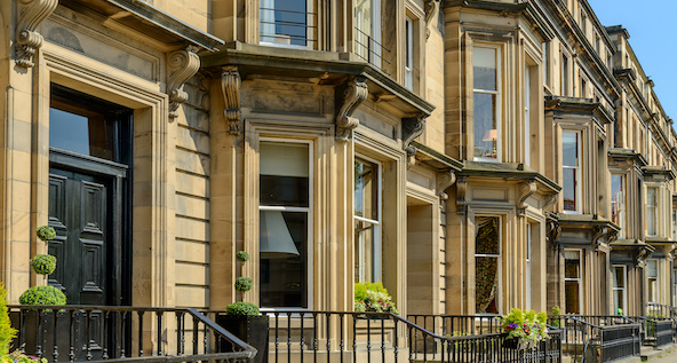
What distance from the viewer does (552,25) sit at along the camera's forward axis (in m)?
25.8

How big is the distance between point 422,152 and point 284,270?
5218mm

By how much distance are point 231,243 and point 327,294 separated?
1561 millimetres

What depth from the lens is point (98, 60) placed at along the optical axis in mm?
9243

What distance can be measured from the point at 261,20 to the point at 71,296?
4610 mm

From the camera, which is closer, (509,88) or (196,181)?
(196,181)

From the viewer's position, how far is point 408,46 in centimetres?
1664

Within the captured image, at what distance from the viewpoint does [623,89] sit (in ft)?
124

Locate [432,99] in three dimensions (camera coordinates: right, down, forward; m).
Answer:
(1.90, -1.66, 17.77)

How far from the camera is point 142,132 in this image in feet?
32.9

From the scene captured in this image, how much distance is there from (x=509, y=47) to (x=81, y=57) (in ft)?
39.6

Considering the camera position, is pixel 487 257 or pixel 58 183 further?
pixel 487 257

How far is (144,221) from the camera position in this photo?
9.87 meters

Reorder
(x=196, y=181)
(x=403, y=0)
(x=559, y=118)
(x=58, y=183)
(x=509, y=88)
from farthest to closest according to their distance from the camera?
(x=559, y=118) → (x=509, y=88) → (x=403, y=0) → (x=196, y=181) → (x=58, y=183)

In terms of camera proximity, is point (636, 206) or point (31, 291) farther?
point (636, 206)

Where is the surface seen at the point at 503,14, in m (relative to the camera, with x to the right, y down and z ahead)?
(3.56, -3.60, 19.05)

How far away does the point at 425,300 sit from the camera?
1744 centimetres

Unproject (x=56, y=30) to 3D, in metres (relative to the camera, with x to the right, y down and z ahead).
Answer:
(-2.74, -1.47, 8.62)

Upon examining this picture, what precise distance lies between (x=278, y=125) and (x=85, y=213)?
3003 mm

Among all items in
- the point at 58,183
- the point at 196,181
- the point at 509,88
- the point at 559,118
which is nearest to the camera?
the point at 58,183

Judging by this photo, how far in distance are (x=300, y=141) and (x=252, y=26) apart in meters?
1.64

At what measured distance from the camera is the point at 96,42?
30.3 feet

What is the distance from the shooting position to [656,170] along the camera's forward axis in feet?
133
